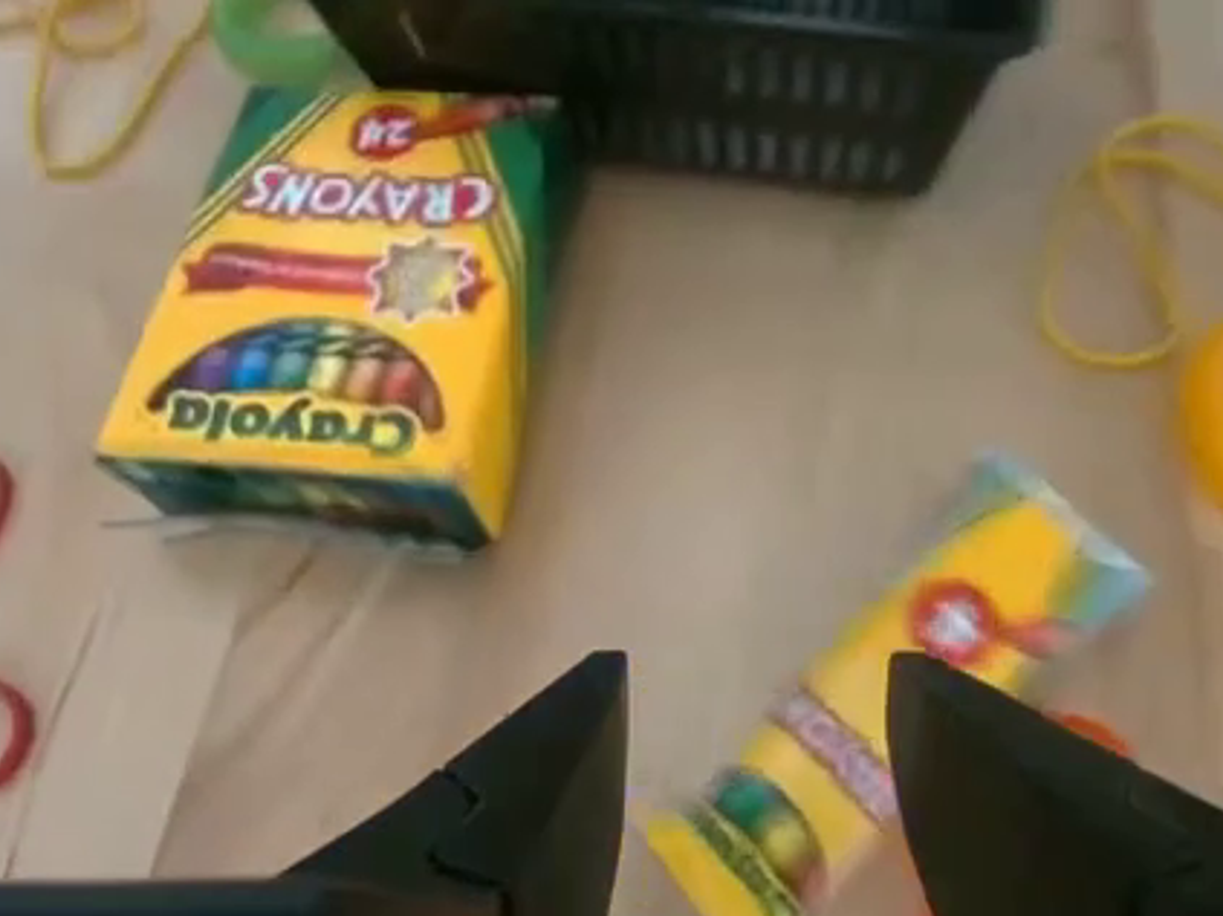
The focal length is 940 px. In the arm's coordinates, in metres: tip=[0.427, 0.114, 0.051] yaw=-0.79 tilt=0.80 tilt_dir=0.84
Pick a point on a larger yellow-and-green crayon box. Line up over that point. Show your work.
Larger yellow-and-green crayon box: pixel (333, 313)
Where the gripper would land: (768, 754)
Gap right in the image ≈ -0.082 m
Gap up in the image ≈ 0.087 m
Image right, in the arm's axes = (cos(yaw), sin(yaw)) = (cos(-0.79), sin(-0.79)) = (0.704, -0.710)
Image up, in the arm's axes = (-sin(yaw), cos(yaw)) = (0.710, 0.704)
Move = gap right * image right + gap up * image up = -0.082 * (0.704, -0.710) + 0.087 * (0.710, 0.704) = (0.004, 0.119) m
Goal = tip + move = (0.427, 0.114) + (0.004, 0.119) = (0.431, 0.233) m
Length of the move = sqrt(0.004^2 + 0.119^2) = 0.119 m
Lined up before moving (within 0.02 m)? 0.119 >= 0.02, so no
